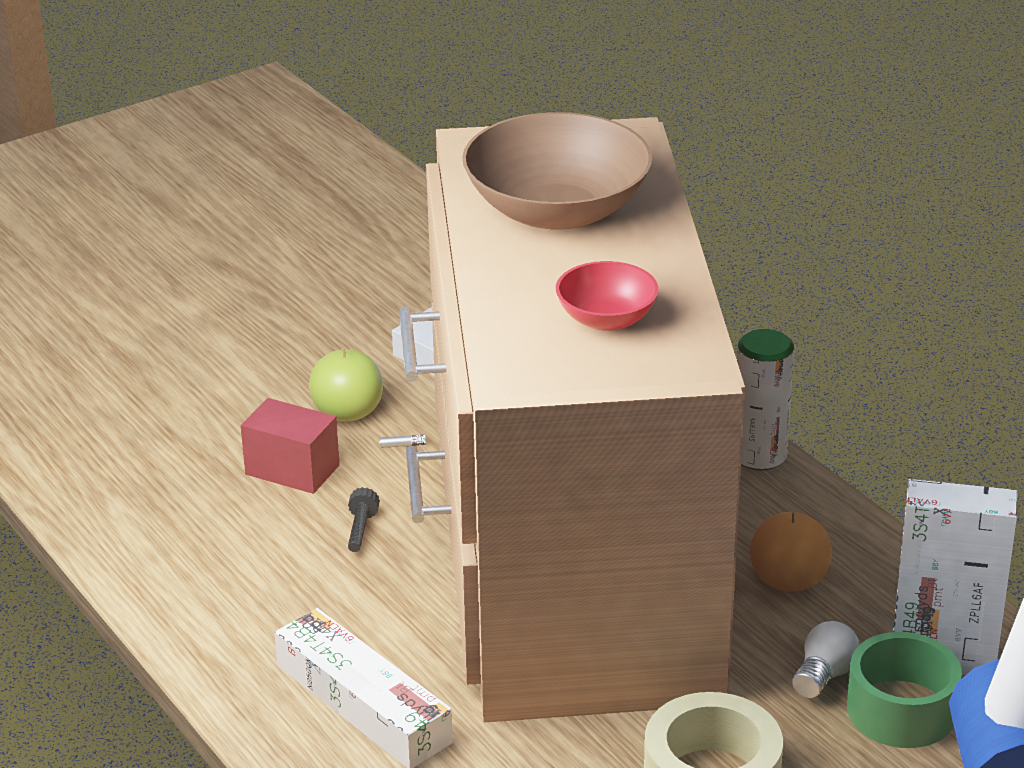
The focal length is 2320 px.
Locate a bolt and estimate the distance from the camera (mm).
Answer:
(362, 510), 2165 mm

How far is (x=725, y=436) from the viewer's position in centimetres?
180.7

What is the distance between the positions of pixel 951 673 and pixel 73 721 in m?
1.727

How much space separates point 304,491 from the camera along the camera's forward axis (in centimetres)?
222.3

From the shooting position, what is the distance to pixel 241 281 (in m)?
2.542

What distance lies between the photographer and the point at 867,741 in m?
1.927

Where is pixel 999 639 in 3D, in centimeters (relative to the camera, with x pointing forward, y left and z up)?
(196.3, -41.3, -21.6)

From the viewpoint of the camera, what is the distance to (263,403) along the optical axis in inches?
88.34

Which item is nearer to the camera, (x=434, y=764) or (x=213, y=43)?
(x=434, y=764)

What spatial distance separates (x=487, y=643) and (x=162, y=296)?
0.776 meters

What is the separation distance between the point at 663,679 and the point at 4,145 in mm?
1260

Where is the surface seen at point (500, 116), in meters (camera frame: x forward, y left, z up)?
(4.836, 0.024, 0.558)

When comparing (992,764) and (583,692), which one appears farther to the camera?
(583,692)

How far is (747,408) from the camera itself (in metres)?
2.202

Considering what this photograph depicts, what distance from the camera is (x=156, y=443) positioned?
7.519ft

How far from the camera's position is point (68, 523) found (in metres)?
2.187

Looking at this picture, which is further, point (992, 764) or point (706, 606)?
point (706, 606)

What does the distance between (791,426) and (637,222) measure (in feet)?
6.374
